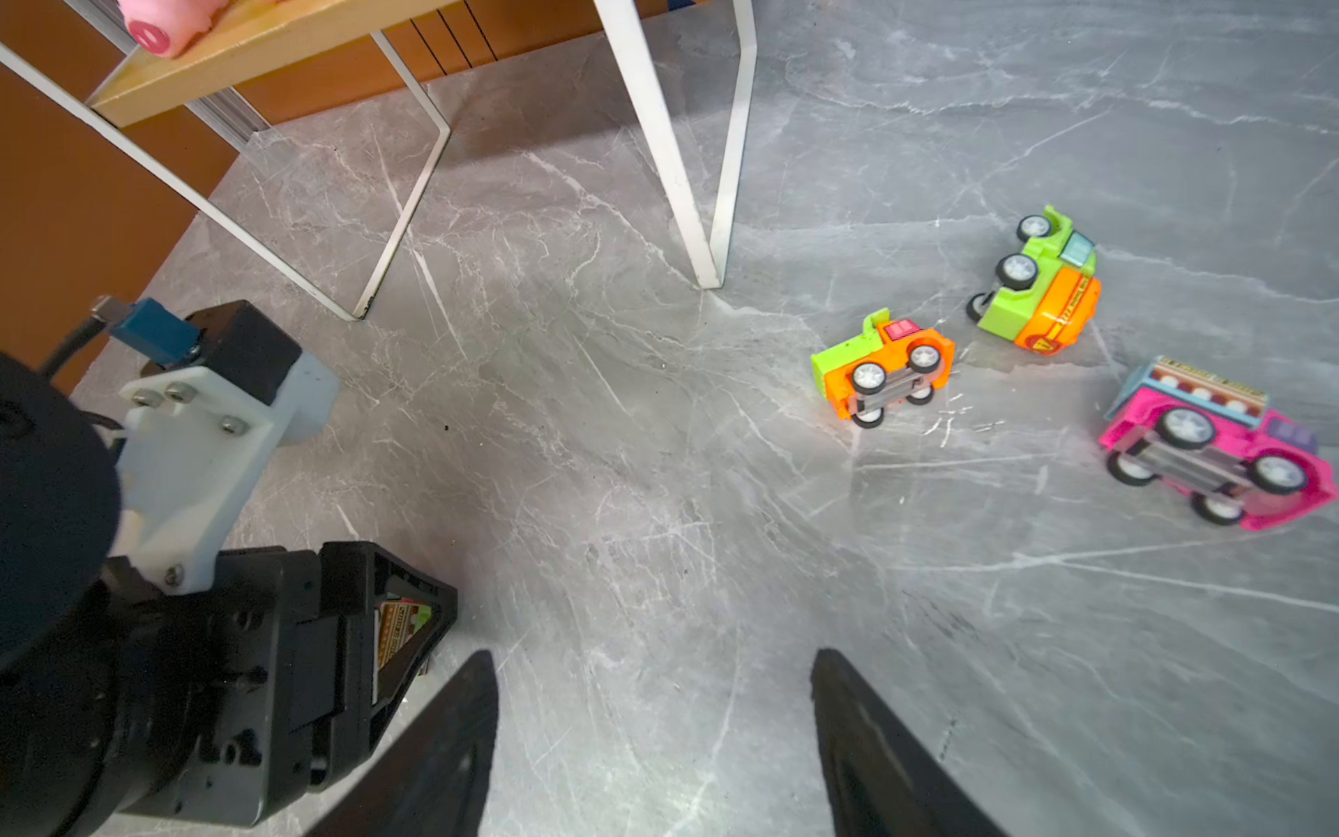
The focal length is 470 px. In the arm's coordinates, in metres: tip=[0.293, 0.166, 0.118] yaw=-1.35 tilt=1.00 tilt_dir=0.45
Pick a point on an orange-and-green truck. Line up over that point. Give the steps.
Orange-and-green truck: at (1039, 309)
Going straight down, the gripper lands at: (740, 671)
Gap right in the image ≈ 0.130 m
Gap up in the image ≈ 0.113 m
Image right, in the arm's axes = (cos(yaw), sin(yaw)) = (cos(-1.35), sin(-1.35)) = (0.219, -0.976)
Image up, in the arm's axes = (-sin(yaw), cos(yaw)) = (0.976, 0.219)
Move = gap right × image right + gap up × image up = 0.130 × (0.219, -0.976) + 0.113 × (0.976, 0.219) = (0.139, -0.102) m
New position = tip + move = (0.293, 0.166) + (0.139, -0.102) = (0.432, 0.064) m
Length of the move = √(0.139² + (-0.102)²) = 0.172 m
Lined up before the move (within 0.02 m)? 0.172 ≥ 0.02, so no
